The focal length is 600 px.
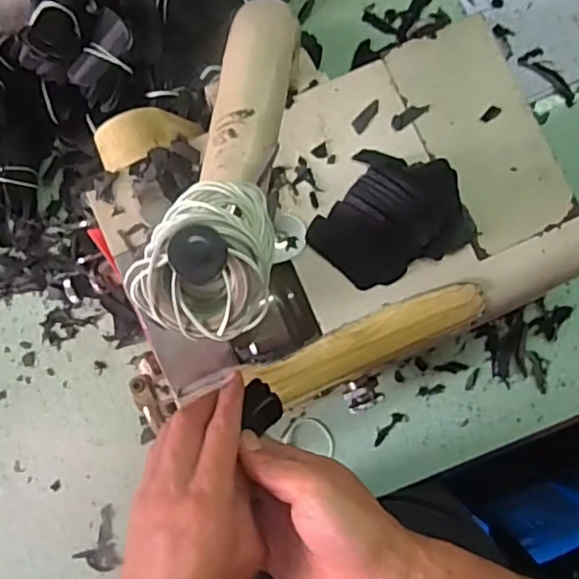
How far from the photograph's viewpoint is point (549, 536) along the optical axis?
0.87m

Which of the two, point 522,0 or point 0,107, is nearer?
point 0,107

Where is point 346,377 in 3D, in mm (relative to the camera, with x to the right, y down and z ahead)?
(43, 67, 460)

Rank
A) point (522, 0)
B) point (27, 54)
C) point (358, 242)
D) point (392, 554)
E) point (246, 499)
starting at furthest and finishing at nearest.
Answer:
point (522, 0) > point (27, 54) > point (358, 242) > point (246, 499) > point (392, 554)

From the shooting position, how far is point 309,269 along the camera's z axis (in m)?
0.45

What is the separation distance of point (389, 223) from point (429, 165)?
0.187 feet

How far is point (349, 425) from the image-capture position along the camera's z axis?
58.0cm

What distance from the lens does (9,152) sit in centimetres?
54.9

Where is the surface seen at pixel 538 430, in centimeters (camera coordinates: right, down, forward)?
(24.1, 13.7, 58.6)

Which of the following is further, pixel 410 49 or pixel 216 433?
pixel 410 49

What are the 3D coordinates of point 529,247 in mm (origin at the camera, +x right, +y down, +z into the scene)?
(182, -32, 457)

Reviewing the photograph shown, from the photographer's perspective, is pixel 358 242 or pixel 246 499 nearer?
pixel 246 499

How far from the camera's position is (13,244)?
577 mm

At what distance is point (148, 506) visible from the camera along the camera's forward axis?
13.36 inches

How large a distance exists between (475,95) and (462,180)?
2.68 inches

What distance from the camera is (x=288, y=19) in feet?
1.24

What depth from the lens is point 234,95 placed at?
1.128 feet

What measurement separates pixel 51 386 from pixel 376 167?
364 millimetres

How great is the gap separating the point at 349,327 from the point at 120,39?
1.048 ft

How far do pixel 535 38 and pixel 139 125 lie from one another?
42.6 cm

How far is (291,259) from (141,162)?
5.26 inches

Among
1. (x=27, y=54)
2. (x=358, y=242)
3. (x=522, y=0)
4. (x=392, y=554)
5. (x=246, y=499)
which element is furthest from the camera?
(x=522, y=0)

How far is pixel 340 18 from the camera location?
0.62 m
